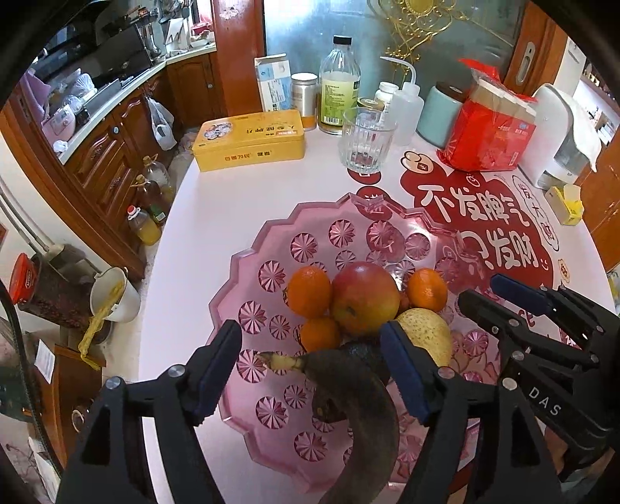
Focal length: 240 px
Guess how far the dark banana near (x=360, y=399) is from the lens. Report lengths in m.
0.134 m
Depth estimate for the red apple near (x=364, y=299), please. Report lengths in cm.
19.2 cm
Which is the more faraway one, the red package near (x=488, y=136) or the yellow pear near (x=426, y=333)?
The red package
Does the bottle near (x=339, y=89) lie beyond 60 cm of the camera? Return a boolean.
False
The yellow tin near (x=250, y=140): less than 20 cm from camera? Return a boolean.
False
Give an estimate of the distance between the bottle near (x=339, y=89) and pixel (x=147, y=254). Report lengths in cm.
126.6 cm
